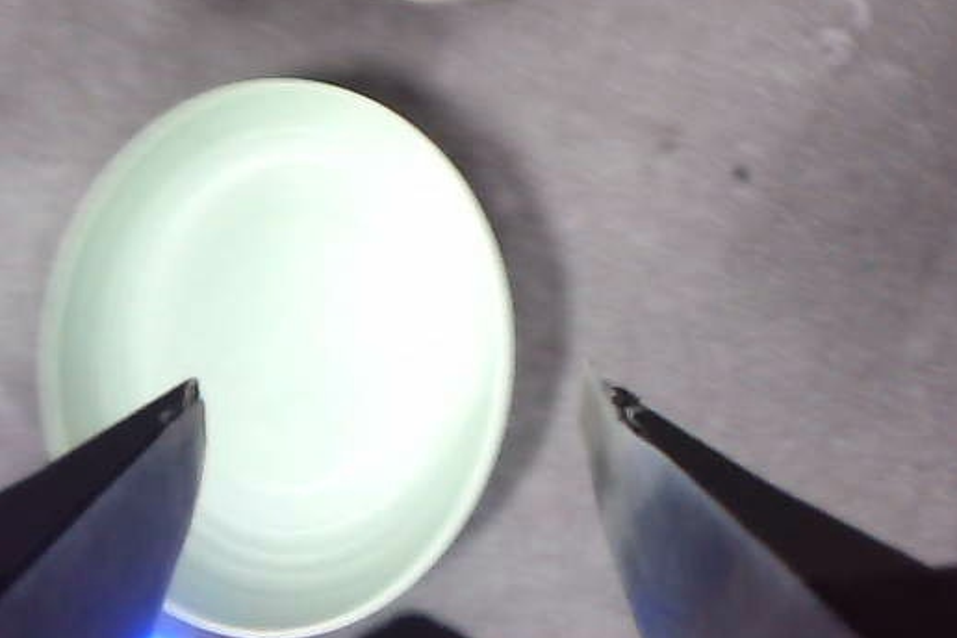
Gripper needs to go left or right to reach the plate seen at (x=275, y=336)?

left

How far forward, along the gripper's axis, is the plate from the tips of the jaws? A rough figure will do.

~7 inches

